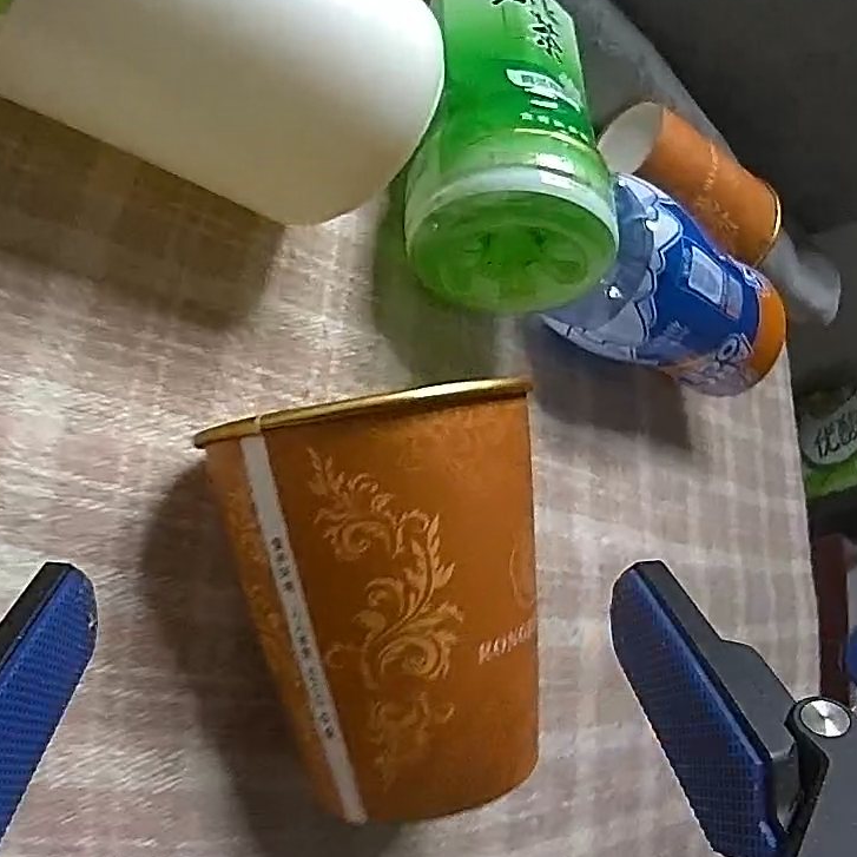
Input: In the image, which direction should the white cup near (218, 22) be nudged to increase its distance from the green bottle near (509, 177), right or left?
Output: left
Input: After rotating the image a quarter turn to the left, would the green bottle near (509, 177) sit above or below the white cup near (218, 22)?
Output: above
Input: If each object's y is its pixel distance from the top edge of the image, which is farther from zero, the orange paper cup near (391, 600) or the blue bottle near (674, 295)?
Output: the orange paper cup
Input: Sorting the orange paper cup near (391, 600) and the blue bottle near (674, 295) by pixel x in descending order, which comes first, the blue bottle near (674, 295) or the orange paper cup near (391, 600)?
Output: the blue bottle
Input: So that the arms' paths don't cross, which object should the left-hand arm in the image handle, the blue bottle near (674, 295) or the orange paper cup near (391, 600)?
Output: the orange paper cup
